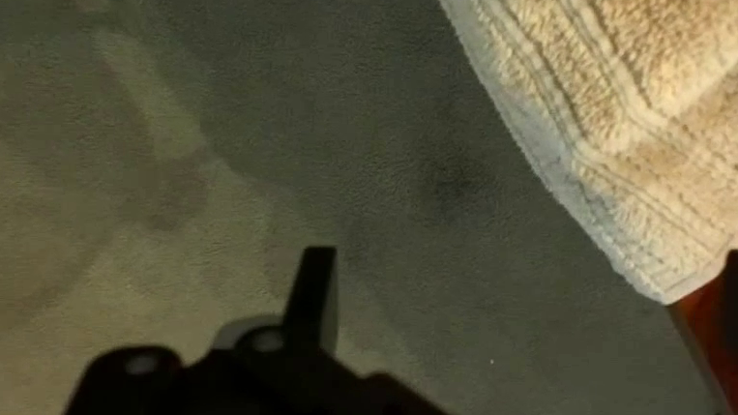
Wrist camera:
Nearer to camera: point (273, 343), or point (168, 137)? Answer in a sentence.
Point (273, 343) is nearer.
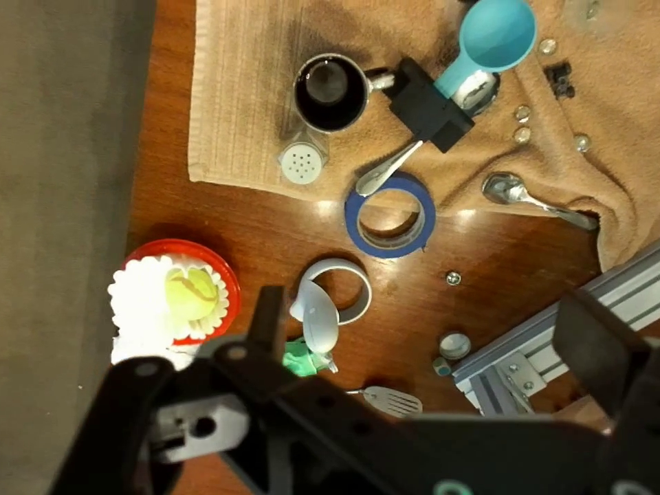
Nearer to camera: point (327, 139), or point (481, 302)? Answer in a sentence.
Point (327, 139) is nearer.
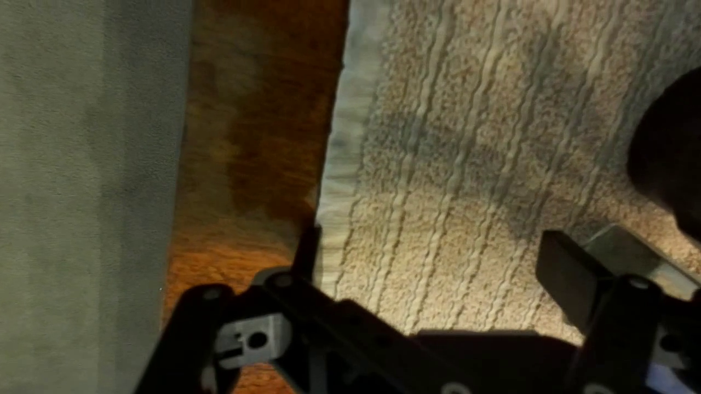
Nearer to camera: point (476, 187), or point (101, 234)? Answer in a sentence.
Point (476, 187) is nearer.
